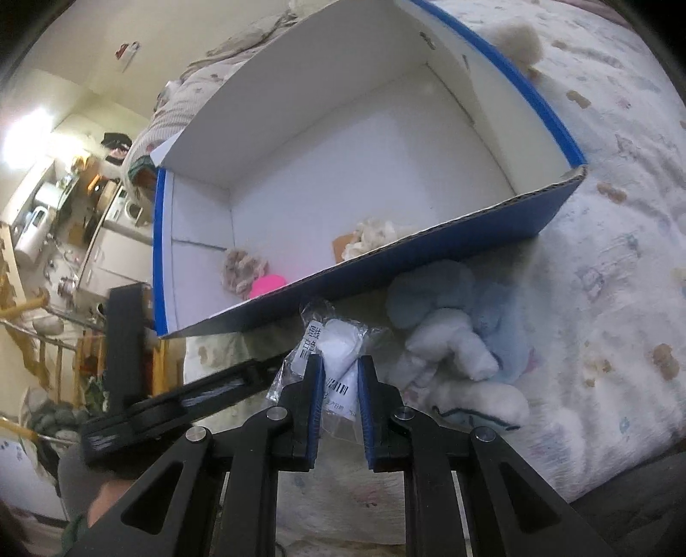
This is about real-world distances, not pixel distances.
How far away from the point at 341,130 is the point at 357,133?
24 millimetres

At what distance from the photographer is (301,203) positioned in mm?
274

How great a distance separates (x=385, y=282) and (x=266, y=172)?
9.08 inches

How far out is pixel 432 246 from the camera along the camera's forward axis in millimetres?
113

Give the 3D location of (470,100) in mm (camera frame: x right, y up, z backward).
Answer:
(104, 159, -149)

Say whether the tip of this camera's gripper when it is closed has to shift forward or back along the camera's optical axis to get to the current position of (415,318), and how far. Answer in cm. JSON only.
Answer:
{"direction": "forward", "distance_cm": 3.0}

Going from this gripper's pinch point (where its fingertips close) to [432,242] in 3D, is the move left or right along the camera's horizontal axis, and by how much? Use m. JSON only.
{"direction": "right", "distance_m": 0.038}

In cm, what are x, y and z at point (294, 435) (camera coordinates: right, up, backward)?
(-1.4, -4.2, -7.1)

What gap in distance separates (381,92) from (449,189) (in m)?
0.145

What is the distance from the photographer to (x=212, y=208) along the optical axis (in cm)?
32.0

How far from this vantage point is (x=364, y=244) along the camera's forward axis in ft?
0.662

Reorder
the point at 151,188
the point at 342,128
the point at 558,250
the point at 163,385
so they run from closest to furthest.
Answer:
the point at 558,250, the point at 342,128, the point at 151,188, the point at 163,385

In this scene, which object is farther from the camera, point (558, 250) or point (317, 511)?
point (317, 511)

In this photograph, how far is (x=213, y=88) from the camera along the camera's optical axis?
682 mm

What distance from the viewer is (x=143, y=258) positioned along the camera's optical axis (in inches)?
85.33

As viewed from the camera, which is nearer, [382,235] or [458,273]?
[458,273]

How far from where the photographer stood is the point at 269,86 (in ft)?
0.658

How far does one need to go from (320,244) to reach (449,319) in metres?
0.155

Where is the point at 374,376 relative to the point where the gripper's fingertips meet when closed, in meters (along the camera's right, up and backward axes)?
(0.012, 0.005, 0.029)

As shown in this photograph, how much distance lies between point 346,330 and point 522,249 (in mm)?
141

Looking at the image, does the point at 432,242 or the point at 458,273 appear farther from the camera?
the point at 458,273

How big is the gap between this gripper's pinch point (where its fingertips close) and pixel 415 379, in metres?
0.060

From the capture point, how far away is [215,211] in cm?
32.4

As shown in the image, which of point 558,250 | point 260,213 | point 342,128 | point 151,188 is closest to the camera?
point 558,250

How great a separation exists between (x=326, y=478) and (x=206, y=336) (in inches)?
10.54

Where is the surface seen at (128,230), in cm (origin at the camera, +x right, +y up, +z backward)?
(-222.9, 70.1, -204.2)

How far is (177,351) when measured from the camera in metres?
1.479
